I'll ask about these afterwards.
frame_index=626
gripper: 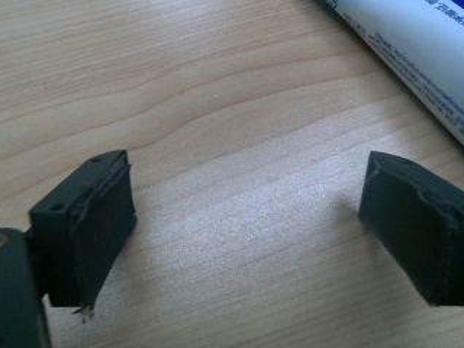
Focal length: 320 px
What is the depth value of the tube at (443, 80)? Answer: Roughly 0.109 m.
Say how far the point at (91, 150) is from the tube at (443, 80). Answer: Approximately 0.128 m.
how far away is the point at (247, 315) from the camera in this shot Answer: 0.096 m, roughly.
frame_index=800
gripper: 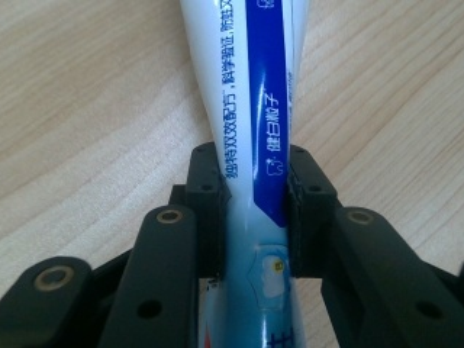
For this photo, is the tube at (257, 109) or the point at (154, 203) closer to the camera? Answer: It looks like the tube at (257, 109) is nearer.
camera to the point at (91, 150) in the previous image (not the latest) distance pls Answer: 0.117 m, roughly.
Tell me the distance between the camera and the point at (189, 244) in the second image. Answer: That's 0.065 m.
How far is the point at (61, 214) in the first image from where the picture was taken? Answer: Depth: 0.061 m.
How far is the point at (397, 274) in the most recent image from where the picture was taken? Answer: 0.058 m.
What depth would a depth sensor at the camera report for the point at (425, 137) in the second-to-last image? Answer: 0.123 m, roughly.
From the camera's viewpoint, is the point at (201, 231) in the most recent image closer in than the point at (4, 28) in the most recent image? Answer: yep
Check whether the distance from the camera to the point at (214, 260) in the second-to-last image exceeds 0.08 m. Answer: yep
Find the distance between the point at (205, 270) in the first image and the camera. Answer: Roughly 0.101 m.
